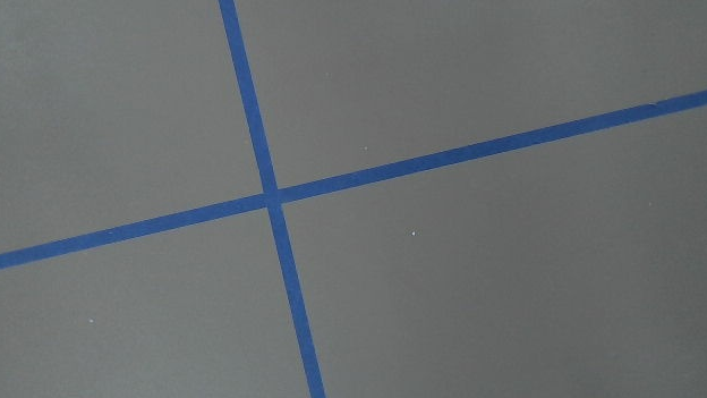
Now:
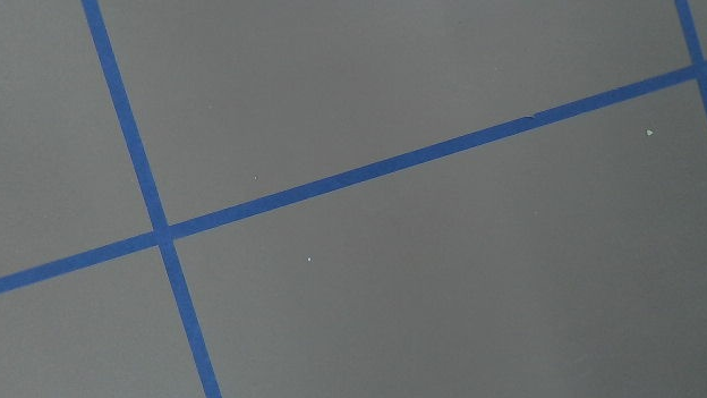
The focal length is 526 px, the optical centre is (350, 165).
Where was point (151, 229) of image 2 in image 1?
[261, 191]
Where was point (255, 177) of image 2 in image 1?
[366, 147]
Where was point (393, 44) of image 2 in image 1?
[515, 21]
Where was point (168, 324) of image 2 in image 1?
[271, 286]
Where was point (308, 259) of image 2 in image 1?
[413, 233]
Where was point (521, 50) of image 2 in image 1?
[649, 34]
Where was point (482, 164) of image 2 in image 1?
[598, 150]
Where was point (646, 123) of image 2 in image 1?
out of view
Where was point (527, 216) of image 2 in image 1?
[641, 207]
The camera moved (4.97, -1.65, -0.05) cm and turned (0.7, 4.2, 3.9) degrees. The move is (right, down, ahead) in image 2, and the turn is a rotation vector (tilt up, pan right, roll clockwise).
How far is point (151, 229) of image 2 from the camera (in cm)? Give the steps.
Same point in image 1: (261, 191)
Lens distortion: small
With the camera's turn undone = (261, 191) rotated by (-0.7, -4.2, -3.9) degrees = (223, 205)
Parallax in x = 223 - 151 = 72 px
Pixels from centre = 223 - 350 = -127 px
Depth = (focal length · move right - pixels from centre · move ahead) / parallax = (526 · 4.97 - (-127) · (-0.05)) / 72 = (2614.22 - 6.35) / 72 = 2607.87 / 72 = 36.2 cm
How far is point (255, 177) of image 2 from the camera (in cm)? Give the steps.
Same point in image 1: (366, 147)
Lens distortion: small
With the camera's turn undone = (366, 147) rotated by (-0.7, -4.2, -3.9) degrees = (326, 154)
Parallax in x = 326 - 255 = 71 px
Pixels from centre = 326 - 350 = -24 px
Depth = (focal length · move right - pixels from centre · move ahead) / parallax = (526 · 4.97 - (-24) · (-0.05)) / 71 = (2614.22 - 1.2) / 71 = 2613.02 / 71 = 36.8 cm
